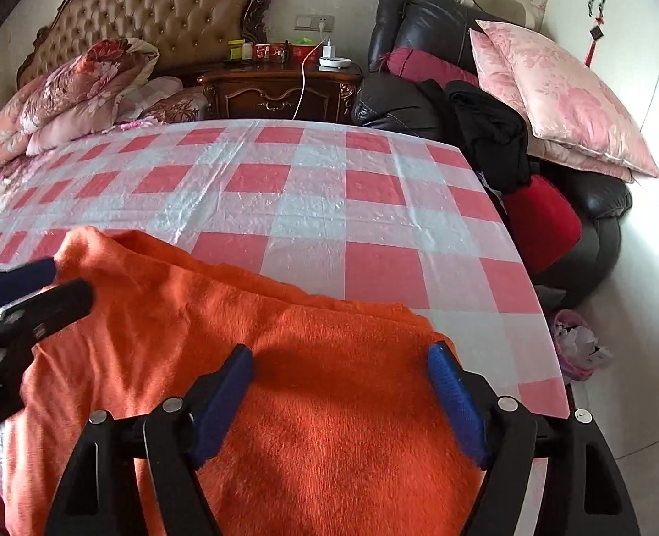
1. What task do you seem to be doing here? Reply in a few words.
Folding an orange cloth
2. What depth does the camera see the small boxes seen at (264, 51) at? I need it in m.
0.929 m.
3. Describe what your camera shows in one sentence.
Black grippers with blue pads are at an orange cloth lying on a red and white checked surface, with a tufted headboard, a wooden nightstand and a black leather seat piled with pink cushions behind it.
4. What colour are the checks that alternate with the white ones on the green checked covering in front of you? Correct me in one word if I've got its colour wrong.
Red
